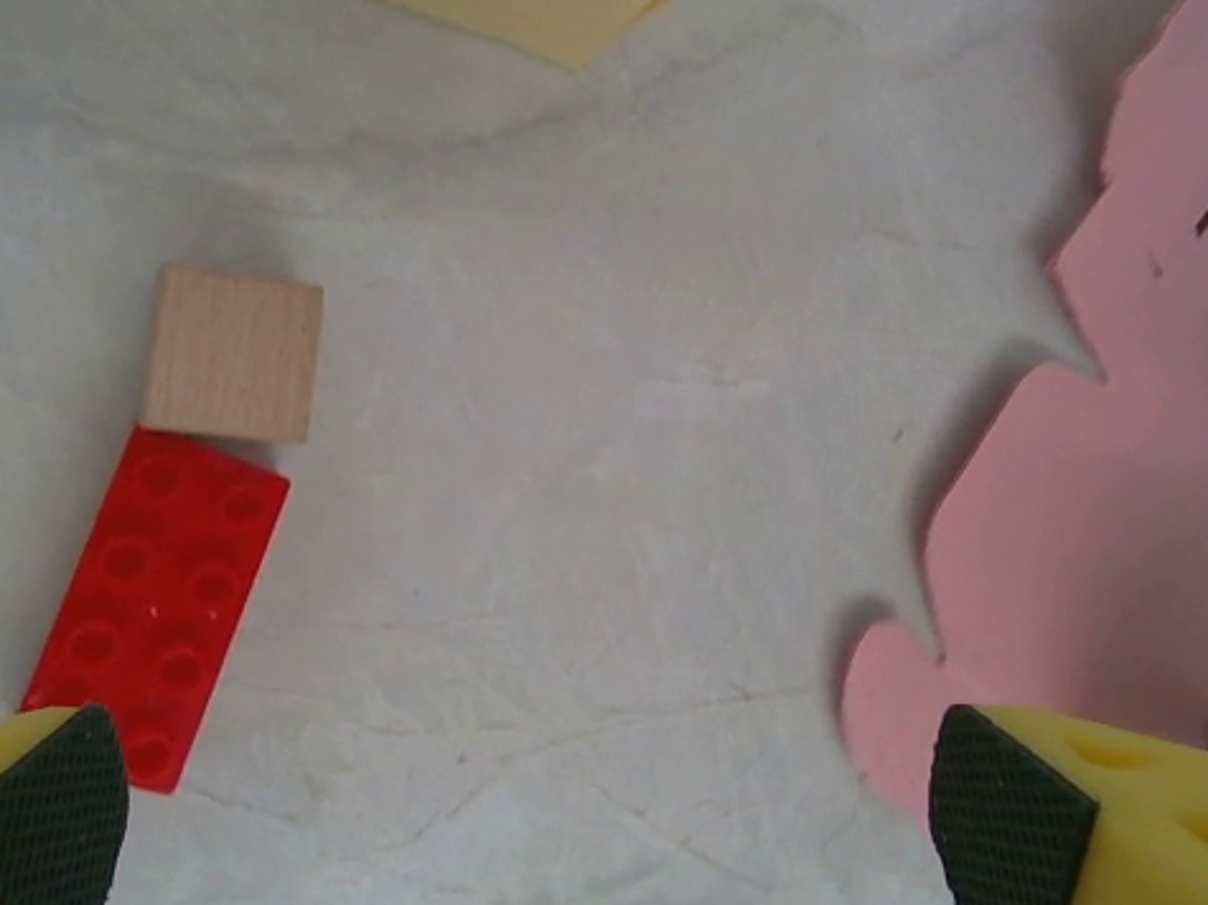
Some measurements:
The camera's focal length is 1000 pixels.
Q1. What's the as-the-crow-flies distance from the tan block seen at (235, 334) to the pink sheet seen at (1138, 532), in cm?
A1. 27.7 cm

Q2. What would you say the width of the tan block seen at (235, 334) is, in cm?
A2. 2.8 cm

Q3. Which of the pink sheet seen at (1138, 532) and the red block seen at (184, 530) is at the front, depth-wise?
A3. The red block

